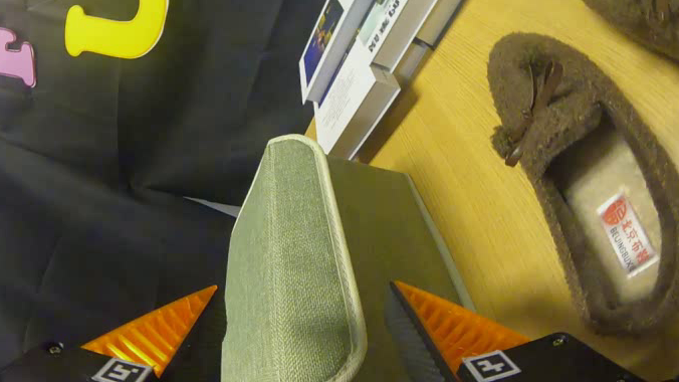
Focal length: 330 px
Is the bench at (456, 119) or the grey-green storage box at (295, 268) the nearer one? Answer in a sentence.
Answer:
The grey-green storage box is closer.
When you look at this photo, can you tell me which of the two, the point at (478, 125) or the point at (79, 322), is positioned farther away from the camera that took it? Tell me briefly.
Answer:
the point at (79, 322)
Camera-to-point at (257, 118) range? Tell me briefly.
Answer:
Roughly 86.8 cm.
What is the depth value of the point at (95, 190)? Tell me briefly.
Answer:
Estimated at 85.7 cm.
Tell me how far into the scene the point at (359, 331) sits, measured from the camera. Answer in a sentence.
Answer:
I'd say 15.8 cm.
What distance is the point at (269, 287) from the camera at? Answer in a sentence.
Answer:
I'd estimate 18.8 cm.
